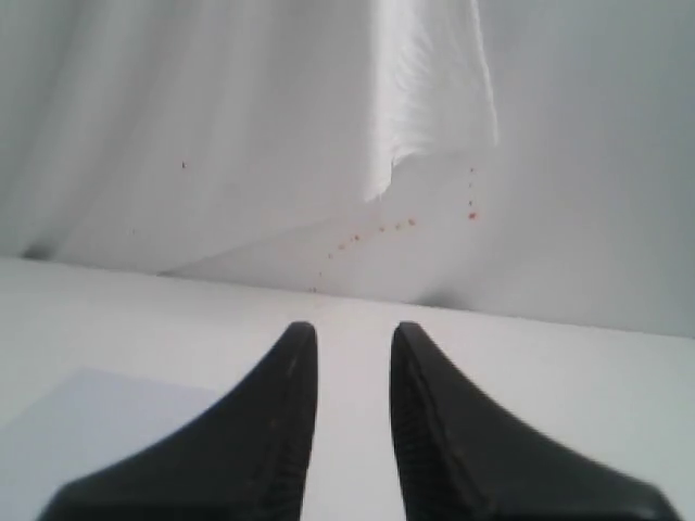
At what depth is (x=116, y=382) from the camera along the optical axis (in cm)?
62.9

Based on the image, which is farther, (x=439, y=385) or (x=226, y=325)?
(x=226, y=325)

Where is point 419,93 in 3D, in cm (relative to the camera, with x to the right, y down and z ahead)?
(8.5, -17.0, 62.5)

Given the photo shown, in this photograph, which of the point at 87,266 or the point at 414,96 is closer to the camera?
the point at 414,96

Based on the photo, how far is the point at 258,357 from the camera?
0.668 m

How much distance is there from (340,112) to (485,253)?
26.4 cm

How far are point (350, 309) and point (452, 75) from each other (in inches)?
13.61

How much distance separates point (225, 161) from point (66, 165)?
27.9 cm

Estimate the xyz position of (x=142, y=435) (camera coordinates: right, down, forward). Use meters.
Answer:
(-0.207, 0.199, 0.548)

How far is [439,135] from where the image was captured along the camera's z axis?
0.650 m

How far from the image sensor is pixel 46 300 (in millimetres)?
826

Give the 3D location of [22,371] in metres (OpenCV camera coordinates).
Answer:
(-0.393, 0.160, 0.655)

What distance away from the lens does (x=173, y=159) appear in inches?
30.65

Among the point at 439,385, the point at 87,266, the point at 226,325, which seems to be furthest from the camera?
the point at 87,266

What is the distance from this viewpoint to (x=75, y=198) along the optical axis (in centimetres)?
87.0

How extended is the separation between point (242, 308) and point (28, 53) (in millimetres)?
472

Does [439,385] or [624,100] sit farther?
[624,100]

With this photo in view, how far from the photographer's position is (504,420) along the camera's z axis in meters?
0.079

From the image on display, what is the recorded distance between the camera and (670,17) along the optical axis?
53.4 cm

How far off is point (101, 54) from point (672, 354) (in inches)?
32.20

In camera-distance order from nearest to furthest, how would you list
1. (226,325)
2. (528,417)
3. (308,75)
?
(528,417) < (308,75) < (226,325)

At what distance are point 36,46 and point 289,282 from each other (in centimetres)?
48.8

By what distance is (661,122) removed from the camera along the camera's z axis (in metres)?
0.579
